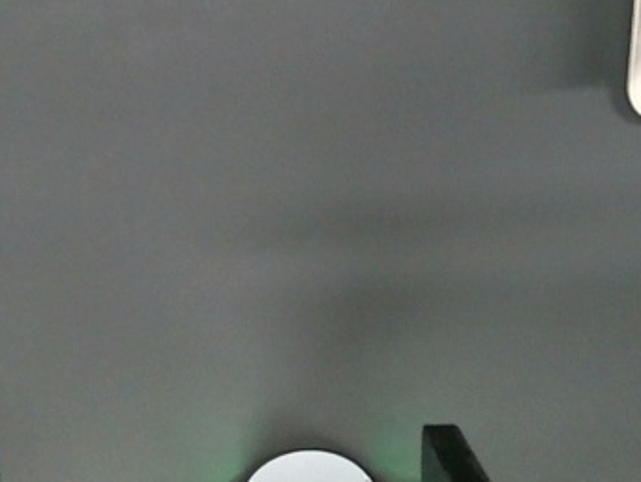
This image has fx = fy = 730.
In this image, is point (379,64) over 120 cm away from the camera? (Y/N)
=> N
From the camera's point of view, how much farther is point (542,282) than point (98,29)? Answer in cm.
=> How much farther point (542,282) is than point (98,29) from the camera: 10.8 cm.
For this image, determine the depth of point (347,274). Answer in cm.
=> From where the picture was taken, point (347,274) is about 65.1 cm away.
